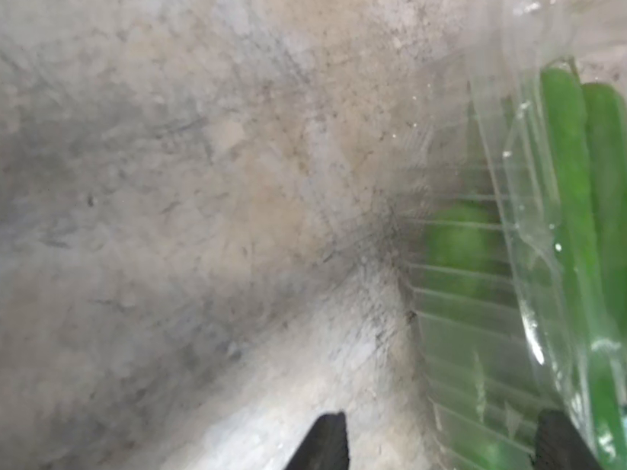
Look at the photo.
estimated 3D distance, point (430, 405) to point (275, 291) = 5.7 cm.
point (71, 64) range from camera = 10.7 cm.
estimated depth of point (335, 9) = 12.6 cm.
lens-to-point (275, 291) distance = 12.7 cm.
